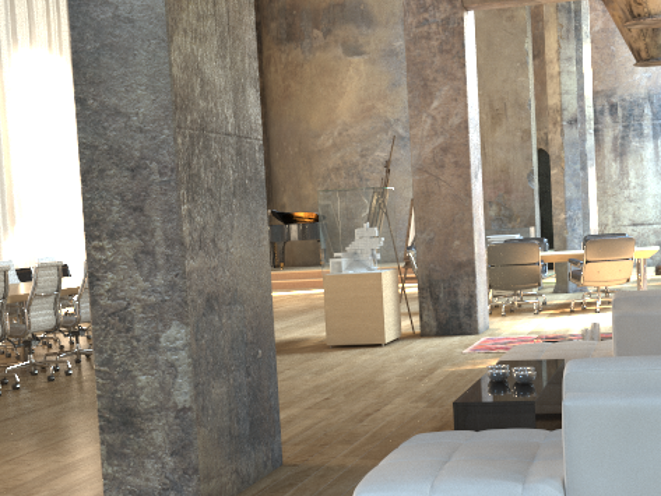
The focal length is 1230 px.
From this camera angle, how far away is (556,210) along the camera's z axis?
724 inches

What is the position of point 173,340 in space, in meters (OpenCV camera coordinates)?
(-0.65, 0.39, 5.13)

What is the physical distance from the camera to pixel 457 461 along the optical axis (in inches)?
162

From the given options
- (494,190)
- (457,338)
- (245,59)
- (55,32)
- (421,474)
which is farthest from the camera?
(55,32)

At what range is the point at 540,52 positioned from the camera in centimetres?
2603

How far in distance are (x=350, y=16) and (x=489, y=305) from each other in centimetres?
1297

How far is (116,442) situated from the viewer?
5.21 metres

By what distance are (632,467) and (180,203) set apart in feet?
7.39

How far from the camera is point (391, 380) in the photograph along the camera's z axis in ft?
30.4

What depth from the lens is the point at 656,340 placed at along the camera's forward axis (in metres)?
6.86

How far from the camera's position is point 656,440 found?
3.68 meters

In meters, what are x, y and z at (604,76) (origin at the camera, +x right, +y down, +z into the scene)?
(5.60, -3.50, 25.20)

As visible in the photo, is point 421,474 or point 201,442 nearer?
point 421,474

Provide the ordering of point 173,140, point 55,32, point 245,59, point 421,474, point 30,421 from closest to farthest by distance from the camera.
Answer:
1. point 421,474
2. point 173,140
3. point 245,59
4. point 30,421
5. point 55,32

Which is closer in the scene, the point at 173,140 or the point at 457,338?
the point at 173,140

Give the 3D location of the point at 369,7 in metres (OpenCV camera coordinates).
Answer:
(0.85, -5.10, 26.52)

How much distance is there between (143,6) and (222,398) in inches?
67.4

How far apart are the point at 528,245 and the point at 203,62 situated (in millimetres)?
9487

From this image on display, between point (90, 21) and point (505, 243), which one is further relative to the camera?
point (505, 243)

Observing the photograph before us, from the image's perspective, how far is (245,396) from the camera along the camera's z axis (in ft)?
18.8

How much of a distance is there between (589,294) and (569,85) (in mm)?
3795

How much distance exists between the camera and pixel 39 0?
70.7ft

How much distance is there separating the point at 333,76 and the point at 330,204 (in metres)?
12.8
